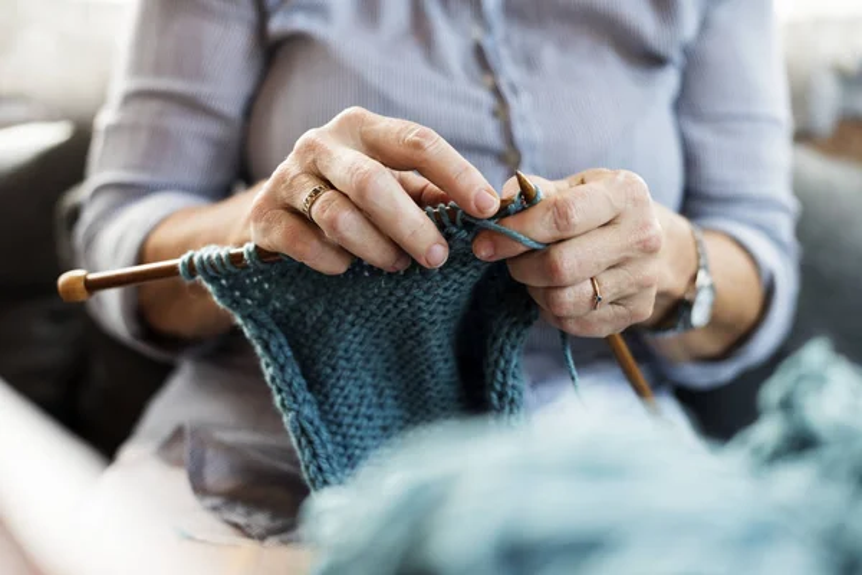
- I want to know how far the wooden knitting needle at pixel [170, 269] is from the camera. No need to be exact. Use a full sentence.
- Relative to the camera, the wooden knitting needle at pixel [170, 269] sits at a depth of 605 millimetres.
